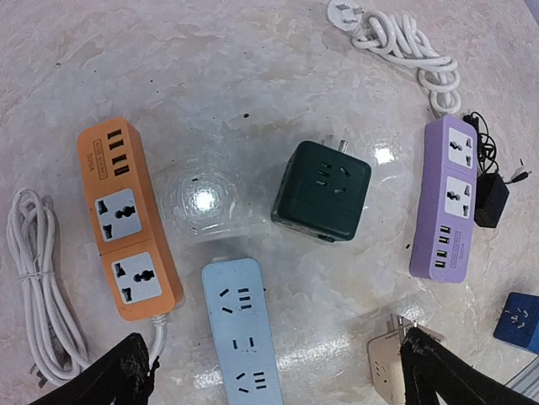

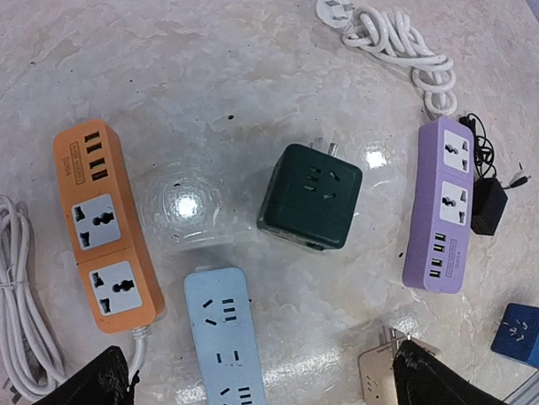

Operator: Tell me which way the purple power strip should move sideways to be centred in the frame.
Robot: left
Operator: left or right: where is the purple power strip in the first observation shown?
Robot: right
